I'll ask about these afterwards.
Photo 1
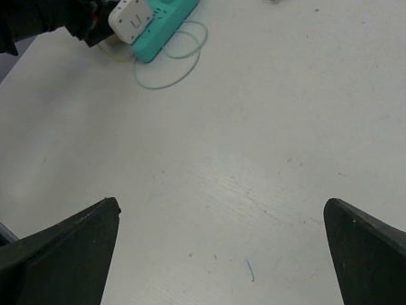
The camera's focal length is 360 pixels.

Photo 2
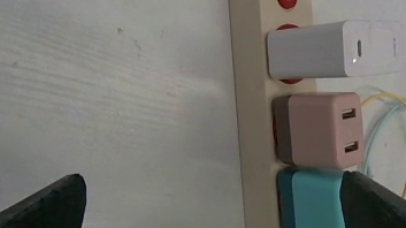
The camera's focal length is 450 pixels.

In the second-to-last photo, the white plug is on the left.
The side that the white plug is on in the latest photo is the right.
